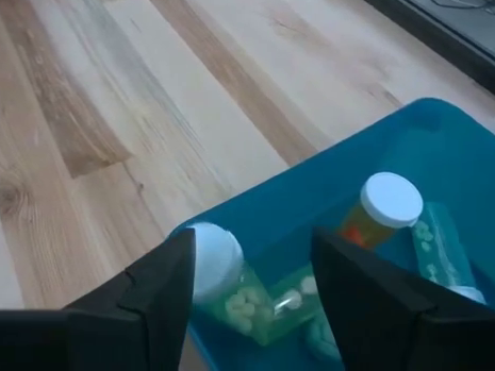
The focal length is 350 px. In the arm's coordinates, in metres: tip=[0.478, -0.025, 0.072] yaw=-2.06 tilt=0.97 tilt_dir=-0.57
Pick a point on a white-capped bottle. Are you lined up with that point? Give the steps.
White-capped bottle: at (217, 260)
Going straight down, the gripper lands at: (250, 254)
Error right in the picture ≈ -0.011 m
Error up in the picture ≈ -0.003 m
Picture right, in the arm's axes = (cos(yaw), sin(yaw)) = (cos(-2.06), sin(-2.06)) = (-0.470, -0.883)
Picture up, in the arm's axes = (-sin(yaw), cos(yaw)) = (0.883, -0.470)
Move = error right · picture right + error up · picture up = -0.011 · (-0.470, -0.883) + (-0.003) · (0.883, -0.470) = (0.003, 0.011) m
Target = tip + move = (0.478, -0.025) + (0.003, 0.011) = (0.481, -0.014) m
Distance to move = √(0.003² + 0.011²) = 0.011 m
Lined up (within 0.02 m)? 0.011 < 0.02, so yes
